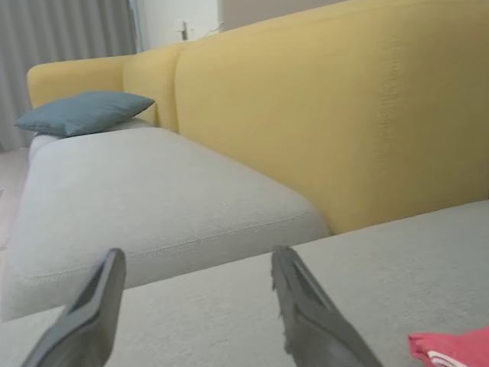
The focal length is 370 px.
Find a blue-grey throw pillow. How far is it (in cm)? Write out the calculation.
Location: (83, 110)
Endpoints: (14, 124), (154, 103)
Span in pixels = sqrt((154 - 14)^2 + (124 - 103)^2) = 142 px
Physical span: about 65.3 cm
Depth = focal length * physical span / span in pixels = 370 * 65.3 / 142 = 170.1 cm
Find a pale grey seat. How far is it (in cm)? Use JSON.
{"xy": [149, 194], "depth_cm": 69.6}
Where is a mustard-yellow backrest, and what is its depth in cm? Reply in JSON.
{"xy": [345, 95], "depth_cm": 61.9}
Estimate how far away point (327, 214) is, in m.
0.720
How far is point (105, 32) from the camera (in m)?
3.308
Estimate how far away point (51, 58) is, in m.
3.238
